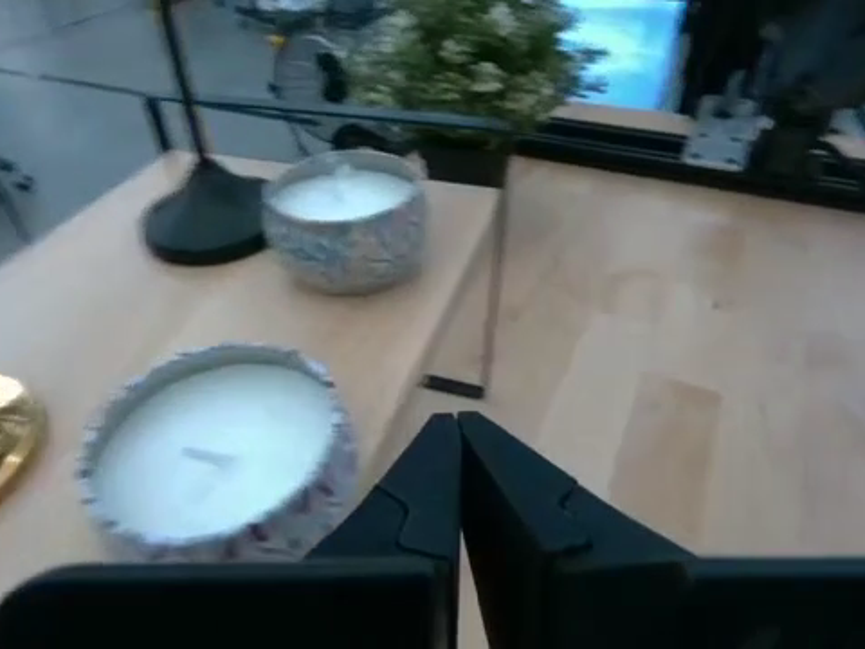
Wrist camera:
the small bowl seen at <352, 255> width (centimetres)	5.9
